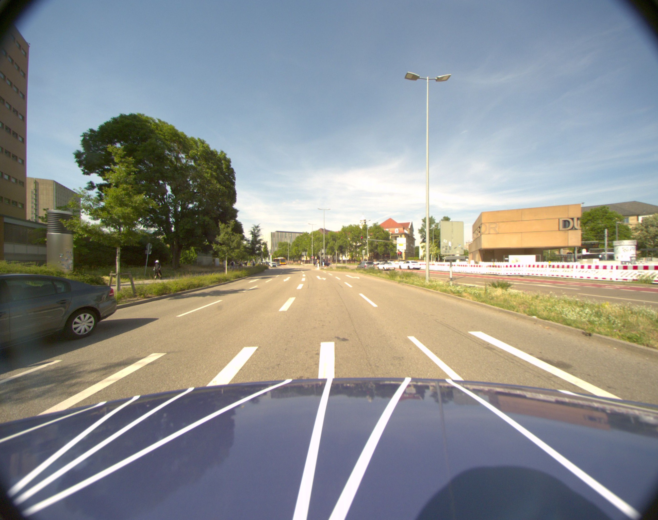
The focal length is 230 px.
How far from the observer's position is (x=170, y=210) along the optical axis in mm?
24997

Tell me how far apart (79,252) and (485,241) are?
3966 centimetres

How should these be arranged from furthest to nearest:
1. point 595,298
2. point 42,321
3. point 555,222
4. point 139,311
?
point 555,222
point 595,298
point 139,311
point 42,321

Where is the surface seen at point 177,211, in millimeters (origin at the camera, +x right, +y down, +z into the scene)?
(-17423, -5797, 26321)

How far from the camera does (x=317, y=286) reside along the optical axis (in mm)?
15008

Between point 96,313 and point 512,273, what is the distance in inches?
1080

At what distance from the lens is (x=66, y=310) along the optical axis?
4691 mm

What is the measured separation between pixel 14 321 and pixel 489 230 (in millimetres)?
36307

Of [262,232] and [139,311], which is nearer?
[139,311]

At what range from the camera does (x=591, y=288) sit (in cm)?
1214

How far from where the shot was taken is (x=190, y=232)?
27689mm

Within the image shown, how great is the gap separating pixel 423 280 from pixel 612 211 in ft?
369

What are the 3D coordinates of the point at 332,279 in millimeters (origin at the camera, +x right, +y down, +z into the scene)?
(230, 1474, 20416)

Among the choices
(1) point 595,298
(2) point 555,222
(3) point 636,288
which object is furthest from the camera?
(2) point 555,222

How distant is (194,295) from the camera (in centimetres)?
1263

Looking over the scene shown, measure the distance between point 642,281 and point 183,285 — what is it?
25.3m

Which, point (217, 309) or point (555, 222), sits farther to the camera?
point (555, 222)

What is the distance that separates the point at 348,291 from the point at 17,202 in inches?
2258

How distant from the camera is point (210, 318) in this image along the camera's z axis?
282 inches

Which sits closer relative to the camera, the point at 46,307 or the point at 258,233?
the point at 46,307

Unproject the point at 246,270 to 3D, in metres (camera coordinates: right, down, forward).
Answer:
(-9.39, 0.89, 25.95)

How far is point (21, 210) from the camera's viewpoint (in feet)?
122

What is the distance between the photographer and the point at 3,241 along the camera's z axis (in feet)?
56.9
